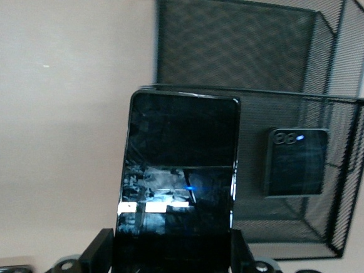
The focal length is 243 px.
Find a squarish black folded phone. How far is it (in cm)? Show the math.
Position in the image: (296, 161)
Edge pixels: (294, 194), (299, 128)
Span in the image = sqrt((299 - 294)^2 + (194 - 128)^2) = 66 px
True span: about 7.8 cm
Distance = focal length * true span / span in the image = 243 * 7.8 / 66 = 28.7 cm
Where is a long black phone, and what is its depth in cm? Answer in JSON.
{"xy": [178, 206], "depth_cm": 15.6}
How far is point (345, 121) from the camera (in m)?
0.296
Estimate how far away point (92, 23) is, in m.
0.349
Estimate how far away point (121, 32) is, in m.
0.356
